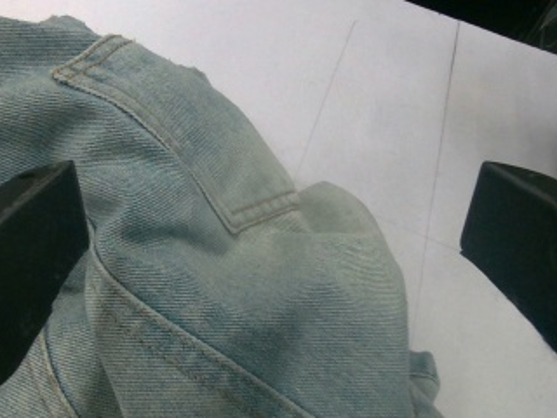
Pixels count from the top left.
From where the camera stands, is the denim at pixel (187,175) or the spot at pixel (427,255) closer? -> the denim at pixel (187,175)
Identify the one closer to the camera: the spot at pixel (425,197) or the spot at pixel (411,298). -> the spot at pixel (411,298)
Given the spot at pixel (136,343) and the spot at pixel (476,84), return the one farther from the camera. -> the spot at pixel (476,84)
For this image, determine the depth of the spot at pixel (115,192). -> ~124 millimeters
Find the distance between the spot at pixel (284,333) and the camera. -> ~119 millimeters
